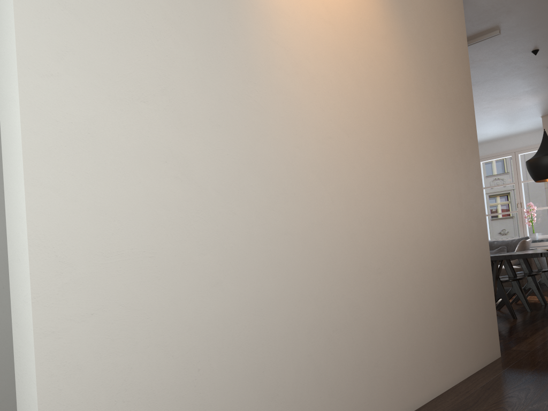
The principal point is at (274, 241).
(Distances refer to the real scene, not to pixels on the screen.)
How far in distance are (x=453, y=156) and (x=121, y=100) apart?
7.72 feet

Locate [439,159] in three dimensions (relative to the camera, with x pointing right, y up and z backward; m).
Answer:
(1.01, 0.50, -2.88)

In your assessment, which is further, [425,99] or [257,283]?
[425,99]

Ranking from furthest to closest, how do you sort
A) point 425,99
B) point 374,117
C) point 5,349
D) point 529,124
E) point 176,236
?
point 529,124, point 425,99, point 374,117, point 5,349, point 176,236

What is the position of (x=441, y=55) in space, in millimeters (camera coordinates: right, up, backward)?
(1081, 1200, -3059)

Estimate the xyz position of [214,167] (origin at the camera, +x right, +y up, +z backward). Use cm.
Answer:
(-19, 24, -154)

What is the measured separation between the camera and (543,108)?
7221mm

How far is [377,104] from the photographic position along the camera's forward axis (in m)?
2.38

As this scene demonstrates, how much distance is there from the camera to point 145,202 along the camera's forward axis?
1343 millimetres

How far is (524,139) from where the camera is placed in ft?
28.5

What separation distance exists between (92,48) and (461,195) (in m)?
2.50

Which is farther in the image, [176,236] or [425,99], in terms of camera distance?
[425,99]

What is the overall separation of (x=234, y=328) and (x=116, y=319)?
0.42 m

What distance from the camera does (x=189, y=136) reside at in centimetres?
148

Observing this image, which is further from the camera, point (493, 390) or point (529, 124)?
point (529, 124)

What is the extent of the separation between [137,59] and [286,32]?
750 mm

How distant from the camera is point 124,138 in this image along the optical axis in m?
1.31

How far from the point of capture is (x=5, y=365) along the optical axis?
1944 millimetres

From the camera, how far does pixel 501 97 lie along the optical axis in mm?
6464

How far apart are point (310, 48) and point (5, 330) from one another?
5.70 ft

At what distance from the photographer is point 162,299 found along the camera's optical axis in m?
1.35

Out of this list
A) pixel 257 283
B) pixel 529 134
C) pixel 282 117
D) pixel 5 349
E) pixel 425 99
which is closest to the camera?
pixel 257 283

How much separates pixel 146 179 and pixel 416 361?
5.67ft
